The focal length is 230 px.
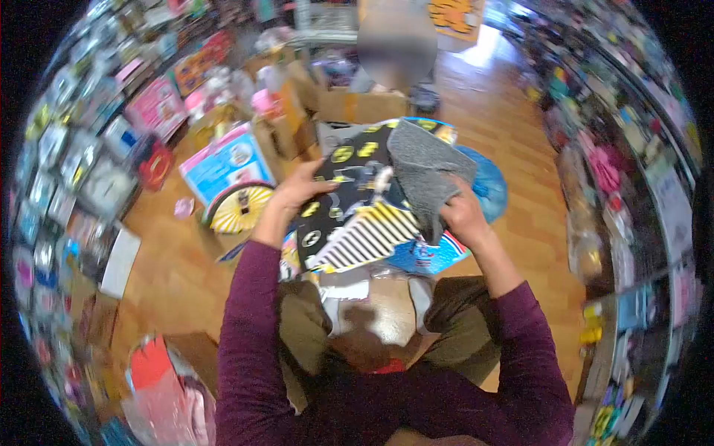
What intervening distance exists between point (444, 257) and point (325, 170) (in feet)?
2.088

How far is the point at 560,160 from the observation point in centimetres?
96.4

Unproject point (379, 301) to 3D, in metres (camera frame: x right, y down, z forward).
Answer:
(0.071, 0.275, 0.809)

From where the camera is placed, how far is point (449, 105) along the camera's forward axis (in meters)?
1.268

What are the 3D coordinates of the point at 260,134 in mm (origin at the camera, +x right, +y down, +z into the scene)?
(-405, -375, 813)

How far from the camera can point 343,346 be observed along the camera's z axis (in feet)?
2.350

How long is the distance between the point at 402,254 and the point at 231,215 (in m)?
0.718

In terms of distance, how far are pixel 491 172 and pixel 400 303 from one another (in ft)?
2.318

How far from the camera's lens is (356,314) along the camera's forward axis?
2.584 ft

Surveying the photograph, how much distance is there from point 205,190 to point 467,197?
2.885 ft

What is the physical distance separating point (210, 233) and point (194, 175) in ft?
0.857

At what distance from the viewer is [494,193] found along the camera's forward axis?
0.848 metres

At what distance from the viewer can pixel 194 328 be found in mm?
790

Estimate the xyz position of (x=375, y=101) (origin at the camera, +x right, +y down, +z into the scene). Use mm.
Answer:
(60, -512, 838)

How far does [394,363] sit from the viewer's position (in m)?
0.639

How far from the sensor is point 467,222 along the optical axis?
0.334m

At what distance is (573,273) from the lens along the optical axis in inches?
29.76
